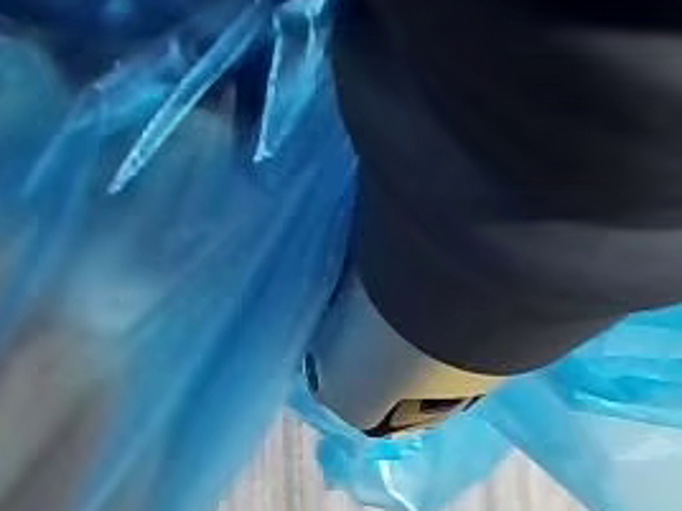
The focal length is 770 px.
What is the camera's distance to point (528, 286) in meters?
0.084

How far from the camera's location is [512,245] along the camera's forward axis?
81 millimetres

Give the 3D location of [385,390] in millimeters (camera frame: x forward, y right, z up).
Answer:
(110, 6, -20)

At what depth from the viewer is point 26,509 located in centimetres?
15.1

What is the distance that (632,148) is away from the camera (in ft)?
0.225

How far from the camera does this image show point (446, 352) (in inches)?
3.56

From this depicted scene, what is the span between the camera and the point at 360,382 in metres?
0.113

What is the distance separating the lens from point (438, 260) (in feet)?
0.288

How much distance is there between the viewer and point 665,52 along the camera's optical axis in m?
0.063

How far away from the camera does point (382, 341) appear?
10.3cm

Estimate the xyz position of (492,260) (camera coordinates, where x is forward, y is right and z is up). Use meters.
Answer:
(0.084, 0.017, -0.001)
